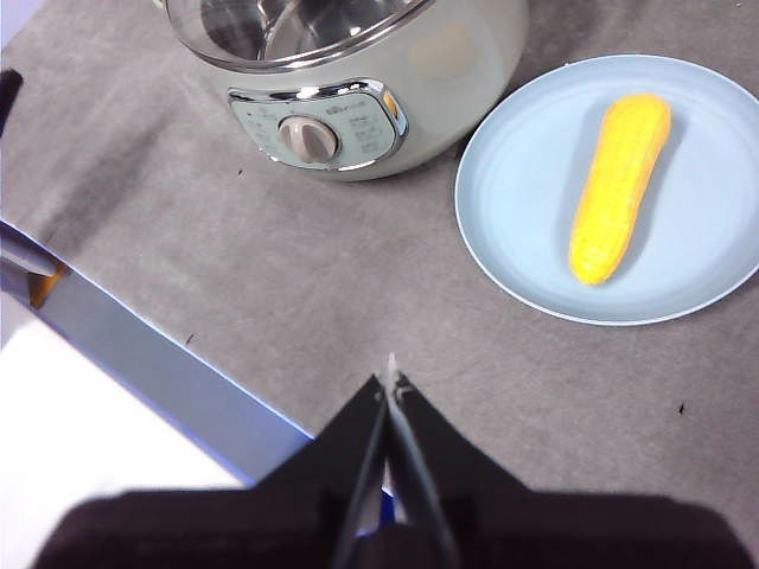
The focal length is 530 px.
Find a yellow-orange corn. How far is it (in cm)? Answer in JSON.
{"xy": [633, 135], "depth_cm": 33.7}
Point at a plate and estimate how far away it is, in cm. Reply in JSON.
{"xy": [691, 254], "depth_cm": 33.1}
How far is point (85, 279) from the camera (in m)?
0.498
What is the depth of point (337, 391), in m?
0.370
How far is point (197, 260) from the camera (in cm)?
45.8
